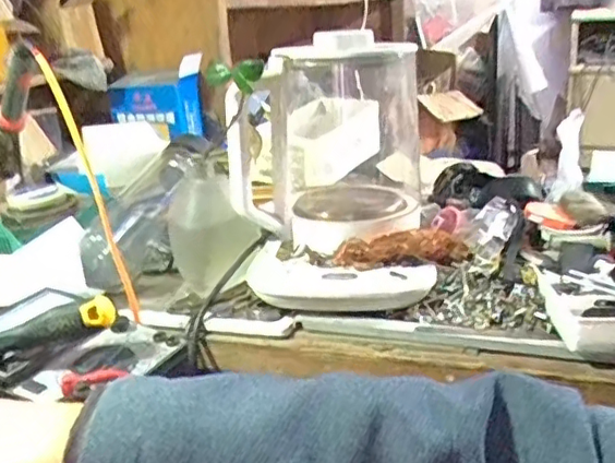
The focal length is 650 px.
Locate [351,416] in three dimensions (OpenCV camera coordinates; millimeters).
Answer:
(19, 78, 275)

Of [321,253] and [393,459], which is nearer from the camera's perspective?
[393,459]

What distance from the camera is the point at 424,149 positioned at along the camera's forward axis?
6.135ft

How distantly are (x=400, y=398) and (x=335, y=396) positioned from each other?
0.028m

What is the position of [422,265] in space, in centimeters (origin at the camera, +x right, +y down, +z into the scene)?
(10.0, 3.0, 56.7)

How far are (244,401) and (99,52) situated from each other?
3.001ft

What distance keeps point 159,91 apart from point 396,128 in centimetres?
49.1

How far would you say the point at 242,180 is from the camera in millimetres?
595

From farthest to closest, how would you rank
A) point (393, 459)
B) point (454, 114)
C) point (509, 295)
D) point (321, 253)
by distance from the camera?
point (454, 114) → point (321, 253) → point (509, 295) → point (393, 459)

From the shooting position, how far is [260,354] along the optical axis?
54.8cm

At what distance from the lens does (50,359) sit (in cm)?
47.8

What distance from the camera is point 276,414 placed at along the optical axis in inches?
10.77

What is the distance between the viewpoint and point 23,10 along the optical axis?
0.965 metres

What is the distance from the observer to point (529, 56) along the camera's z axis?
204.8 cm

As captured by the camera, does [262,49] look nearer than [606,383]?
No

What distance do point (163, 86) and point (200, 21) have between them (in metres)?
0.144

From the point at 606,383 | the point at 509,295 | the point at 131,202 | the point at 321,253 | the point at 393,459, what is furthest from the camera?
the point at 131,202

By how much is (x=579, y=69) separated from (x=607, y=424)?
235.2 centimetres

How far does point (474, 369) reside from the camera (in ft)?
1.593

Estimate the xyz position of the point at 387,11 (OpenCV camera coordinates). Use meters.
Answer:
(0.236, -0.648, 1.914)

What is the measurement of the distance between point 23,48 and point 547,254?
46.9cm

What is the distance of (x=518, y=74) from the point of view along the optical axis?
2.102m

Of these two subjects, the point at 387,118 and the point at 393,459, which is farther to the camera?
the point at 387,118
